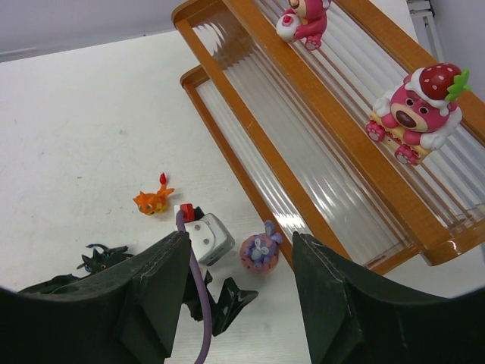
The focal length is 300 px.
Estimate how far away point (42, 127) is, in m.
0.69
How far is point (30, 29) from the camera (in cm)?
74.4
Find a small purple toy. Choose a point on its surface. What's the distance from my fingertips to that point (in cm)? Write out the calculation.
Where the fingertips would meet: pixel (235, 218), depth ~ 14.9 cm
Small purple toy: pixel (258, 253), depth ~ 46.6 cm
Ahead = object depth - fingertip depth = 46.6 - 14.9 = 31.7 cm
Right of the fingertips ~ 3.1 cm
Down from the fingertips ~ 9.5 cm
Total distance = sqrt(ahead**2 + right**2 + down**2) = sqrt(31.7**2 + 3.1**2 + 9.5**2) = 33.2 cm
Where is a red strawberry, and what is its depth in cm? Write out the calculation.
Position in the image: (436, 77)
Edges: (424, 70), (449, 86)
Size in pixels = sqrt((449 - 424)**2 + (86 - 70)**2) = 30 px
Actual size ~ 1.7 cm
Distance = focal length * actual size / size in pixels = 300 * 1.7 / 30 = 17.0 cm
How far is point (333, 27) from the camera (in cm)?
26.9
